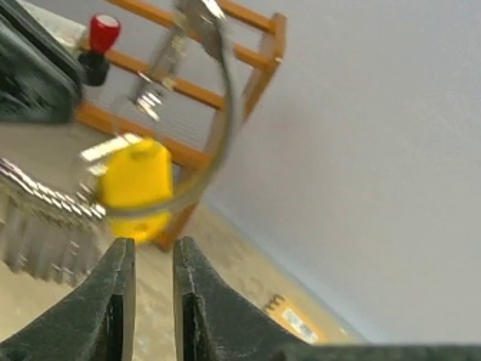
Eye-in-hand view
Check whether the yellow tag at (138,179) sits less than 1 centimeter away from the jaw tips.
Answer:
No.
